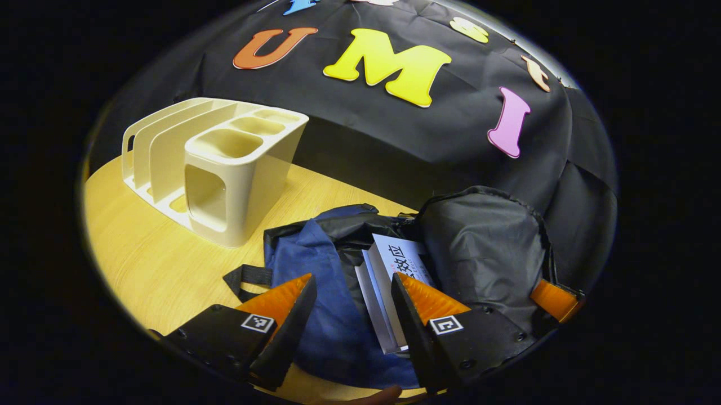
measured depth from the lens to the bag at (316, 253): 22.2 cm
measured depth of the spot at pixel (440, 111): 42.4 cm
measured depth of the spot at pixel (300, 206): 36.7 cm
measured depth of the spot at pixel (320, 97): 43.1 cm
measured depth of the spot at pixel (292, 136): 23.9 cm
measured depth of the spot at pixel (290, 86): 40.9 cm
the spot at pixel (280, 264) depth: 18.3 cm
